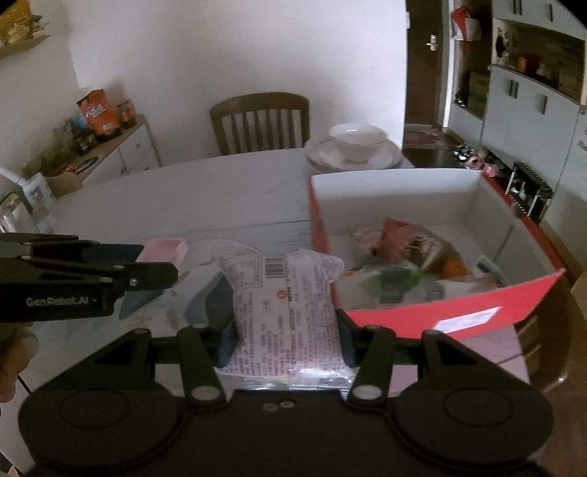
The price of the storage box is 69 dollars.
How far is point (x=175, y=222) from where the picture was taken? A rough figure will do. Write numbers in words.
Twenty inches
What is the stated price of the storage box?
69 dollars
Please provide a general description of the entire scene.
A black robotic gripper is holding a clear, printed packet above a pale table in a domestic room. An open box containing several items stands on the table to the right, with a stack of dishes behind it. A wooden chair is placed at the far side of the table, and white cabinets are visible in the background.
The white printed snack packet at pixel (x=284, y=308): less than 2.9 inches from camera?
Nope
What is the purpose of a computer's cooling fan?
A cooling fan moves air through the computer to prevent its components from overheating.
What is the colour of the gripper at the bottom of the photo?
The gripper is black.
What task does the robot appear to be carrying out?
Packing items into a box
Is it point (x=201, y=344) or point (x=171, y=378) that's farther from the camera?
Point (x=171, y=378)
